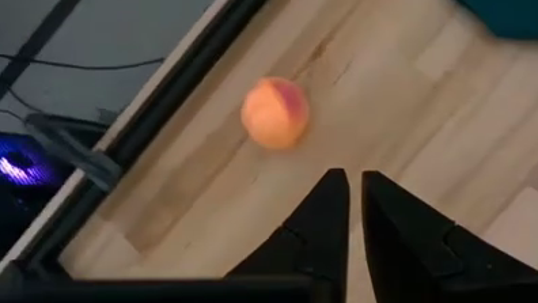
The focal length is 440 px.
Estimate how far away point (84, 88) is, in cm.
138.4
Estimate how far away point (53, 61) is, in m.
1.438
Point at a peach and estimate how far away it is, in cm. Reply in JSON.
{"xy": [275, 114], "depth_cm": 31.7}
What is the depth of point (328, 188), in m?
0.092
